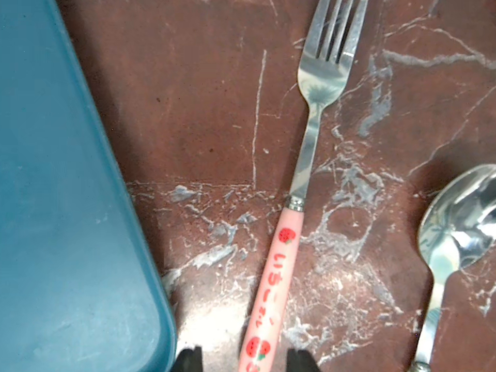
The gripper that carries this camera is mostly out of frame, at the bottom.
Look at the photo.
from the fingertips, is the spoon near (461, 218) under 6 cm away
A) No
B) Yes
A
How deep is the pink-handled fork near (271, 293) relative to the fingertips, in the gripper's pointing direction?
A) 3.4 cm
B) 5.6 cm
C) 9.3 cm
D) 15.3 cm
B
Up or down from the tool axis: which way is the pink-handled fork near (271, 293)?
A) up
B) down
B
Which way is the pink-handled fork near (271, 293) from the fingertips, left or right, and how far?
1.2 cm right
